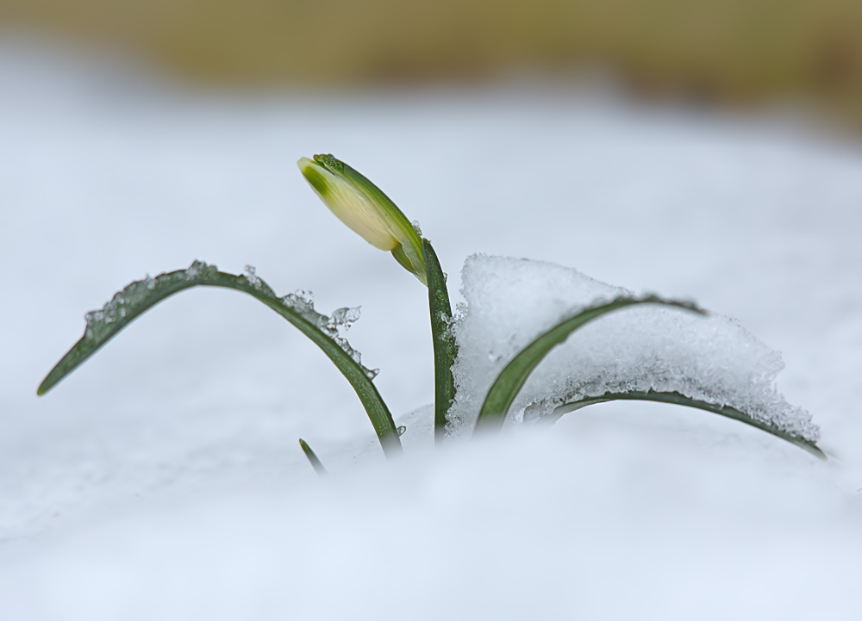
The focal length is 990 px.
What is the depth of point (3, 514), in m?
0.20
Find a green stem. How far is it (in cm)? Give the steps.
Location: (440, 340)
Opposite edges: (427, 240), (441, 440)
Span in the image = √((441 − 427)² + (440 − 240)²) = 200 px
Real span ≈ 3.4 cm
Depth = focal length × real span ÷ span in the image = 990 × 3.4 ÷ 200 = 16.8 cm
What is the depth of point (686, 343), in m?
0.17
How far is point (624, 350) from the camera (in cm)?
16.7
